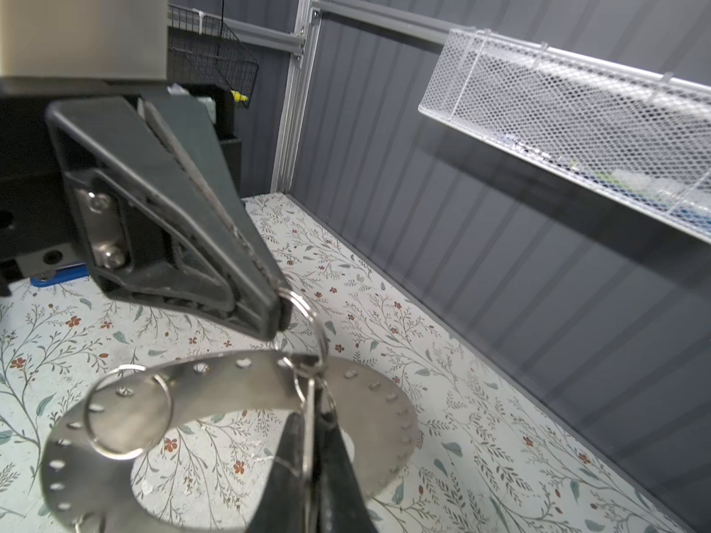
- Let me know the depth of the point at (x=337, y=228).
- Roughly 864 mm.
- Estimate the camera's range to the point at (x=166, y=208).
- Roughly 75 mm.
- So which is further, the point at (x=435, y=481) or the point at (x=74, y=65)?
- The point at (x=435, y=481).
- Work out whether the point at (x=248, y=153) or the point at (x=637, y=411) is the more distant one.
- The point at (x=248, y=153).
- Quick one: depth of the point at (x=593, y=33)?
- Roughly 453 mm.
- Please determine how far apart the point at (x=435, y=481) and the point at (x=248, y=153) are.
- Roughly 791 mm.
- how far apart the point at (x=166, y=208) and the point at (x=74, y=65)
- Roughly 65 mm.
